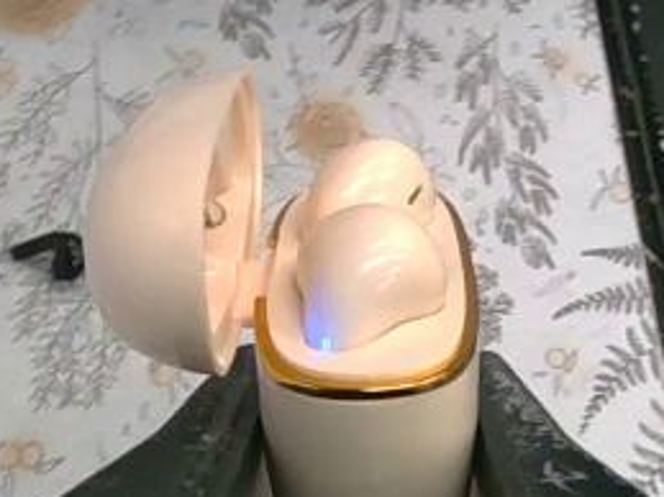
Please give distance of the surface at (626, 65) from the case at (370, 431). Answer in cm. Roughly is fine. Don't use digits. thirty-eight centimetres
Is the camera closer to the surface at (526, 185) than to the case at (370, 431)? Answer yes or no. no
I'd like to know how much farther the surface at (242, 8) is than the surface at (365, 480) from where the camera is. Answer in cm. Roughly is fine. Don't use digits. thirty-six centimetres
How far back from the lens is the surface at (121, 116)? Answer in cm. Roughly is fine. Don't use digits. forty-four centimetres
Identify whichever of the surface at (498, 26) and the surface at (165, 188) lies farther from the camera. the surface at (498, 26)
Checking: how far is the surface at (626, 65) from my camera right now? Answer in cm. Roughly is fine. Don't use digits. forty-five centimetres
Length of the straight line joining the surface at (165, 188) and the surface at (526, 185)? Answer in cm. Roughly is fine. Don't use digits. thirty-three centimetres
